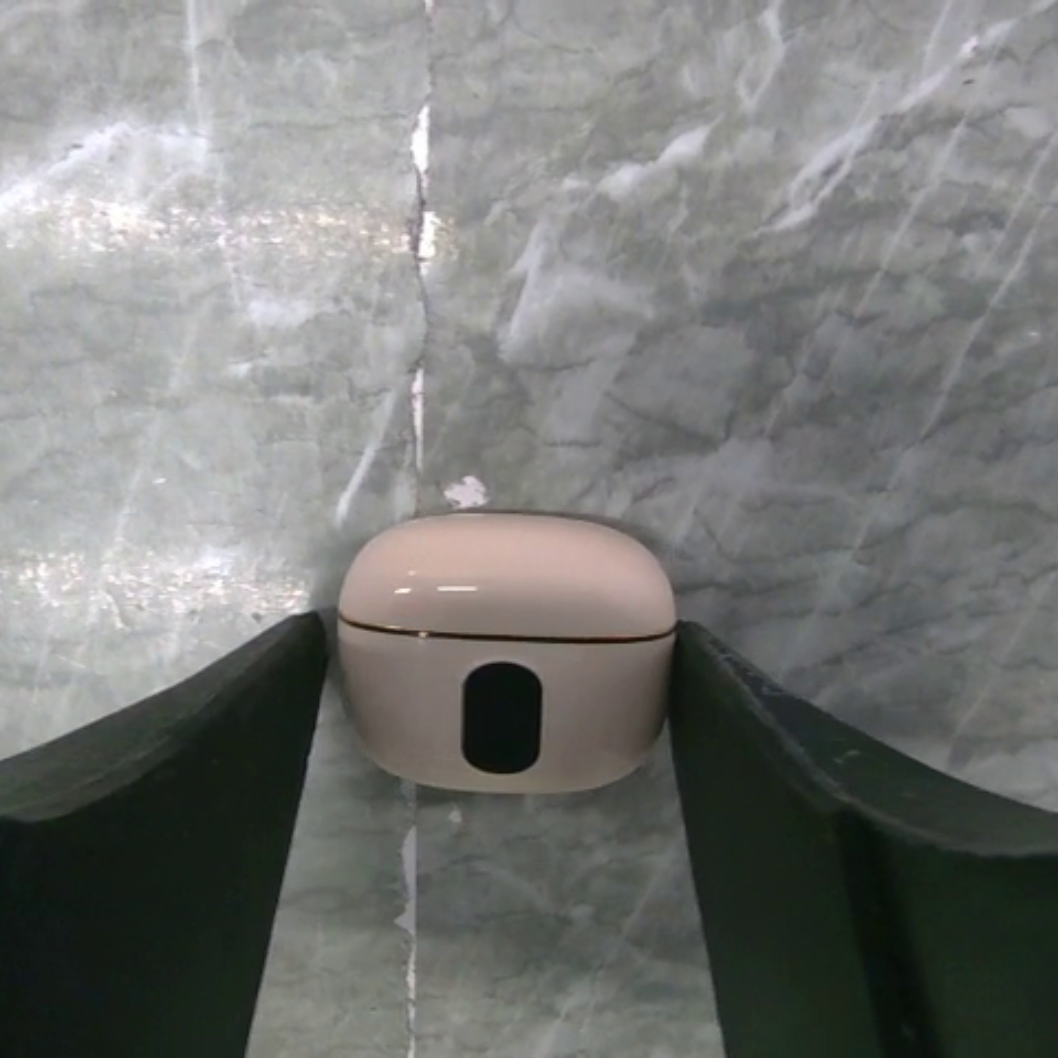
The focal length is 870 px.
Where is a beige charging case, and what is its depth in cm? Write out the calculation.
Position in the image: (503, 638)
Opposite edges: (340, 653), (671, 653)
Size in pixels = 671 - 340 = 331 px
Real size ~ 5.2 cm
Depth = focal length * real size / size in pixels = 870 * 5.2 / 331 = 13.7 cm
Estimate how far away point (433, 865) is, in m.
0.163
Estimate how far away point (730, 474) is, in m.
0.146
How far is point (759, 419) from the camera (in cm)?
14.4
